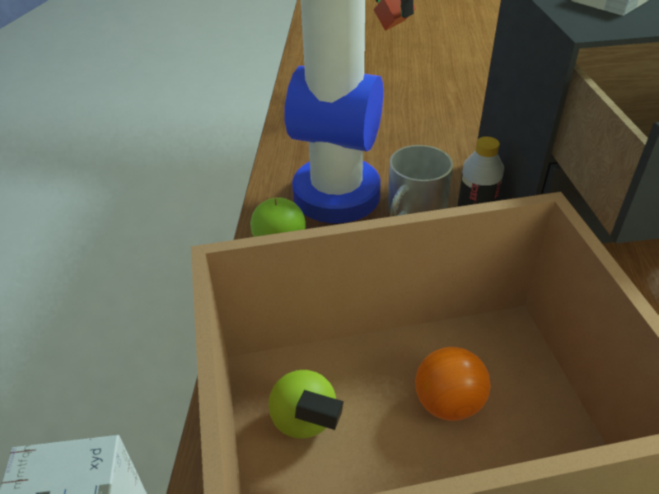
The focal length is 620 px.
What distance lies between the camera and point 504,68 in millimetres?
839

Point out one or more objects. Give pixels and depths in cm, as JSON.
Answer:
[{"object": "bottle", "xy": [481, 174], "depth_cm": 83.2}, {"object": "mug", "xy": [418, 190], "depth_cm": 84.8}, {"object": "block", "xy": [319, 409], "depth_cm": 57.1}]

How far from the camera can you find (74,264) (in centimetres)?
219.8

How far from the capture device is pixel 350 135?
0.81 m

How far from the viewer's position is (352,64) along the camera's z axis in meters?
0.77

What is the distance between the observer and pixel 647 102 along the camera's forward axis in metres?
0.78

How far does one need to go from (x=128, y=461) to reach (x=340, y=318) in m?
0.39

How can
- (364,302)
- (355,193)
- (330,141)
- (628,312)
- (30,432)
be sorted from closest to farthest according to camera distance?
(628,312), (364,302), (330,141), (355,193), (30,432)

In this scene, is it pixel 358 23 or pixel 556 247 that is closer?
pixel 556 247

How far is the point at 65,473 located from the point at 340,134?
22.76 inches

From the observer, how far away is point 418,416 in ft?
2.17

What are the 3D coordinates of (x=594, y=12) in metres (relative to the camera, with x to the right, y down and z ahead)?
(0.303, -0.269, 0.705)

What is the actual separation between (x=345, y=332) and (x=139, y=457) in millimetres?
1145

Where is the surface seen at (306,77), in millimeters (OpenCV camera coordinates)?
(-31, -221, 802)

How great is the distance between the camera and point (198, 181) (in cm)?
255.1

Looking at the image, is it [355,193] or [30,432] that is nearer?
[355,193]

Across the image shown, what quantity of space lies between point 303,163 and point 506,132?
0.33 meters

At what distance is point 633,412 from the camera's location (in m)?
0.57
